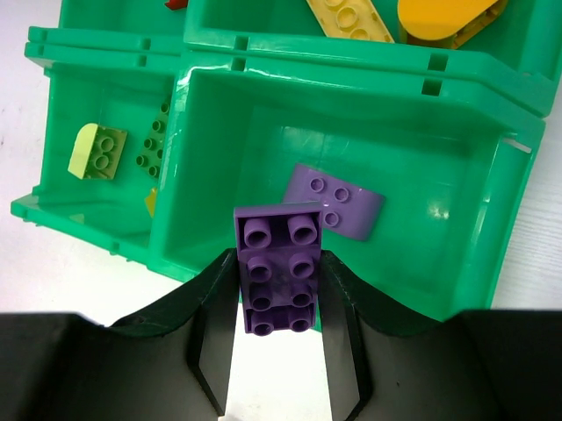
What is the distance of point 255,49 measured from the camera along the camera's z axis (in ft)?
0.534

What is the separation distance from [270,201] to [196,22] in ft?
0.400

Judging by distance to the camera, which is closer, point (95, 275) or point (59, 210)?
point (59, 210)

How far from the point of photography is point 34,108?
0.352 meters

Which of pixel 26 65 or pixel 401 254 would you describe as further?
pixel 26 65

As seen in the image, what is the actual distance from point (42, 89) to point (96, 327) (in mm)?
398

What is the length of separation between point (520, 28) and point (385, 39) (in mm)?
67

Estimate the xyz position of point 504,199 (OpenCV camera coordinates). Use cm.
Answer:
(11.0, -0.5, 16.6)

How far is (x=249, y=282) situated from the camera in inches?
5.25

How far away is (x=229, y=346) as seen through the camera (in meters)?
0.119

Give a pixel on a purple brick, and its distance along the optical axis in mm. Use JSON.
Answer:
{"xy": [279, 267], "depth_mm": 130}

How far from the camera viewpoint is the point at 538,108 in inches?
6.17

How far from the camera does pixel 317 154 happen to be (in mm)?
235

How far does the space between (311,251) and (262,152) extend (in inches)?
5.30

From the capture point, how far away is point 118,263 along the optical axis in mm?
316

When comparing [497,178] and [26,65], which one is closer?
[497,178]

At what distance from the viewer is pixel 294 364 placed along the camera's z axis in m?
0.253

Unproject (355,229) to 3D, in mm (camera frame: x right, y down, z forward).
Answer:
(47, 12, 210)
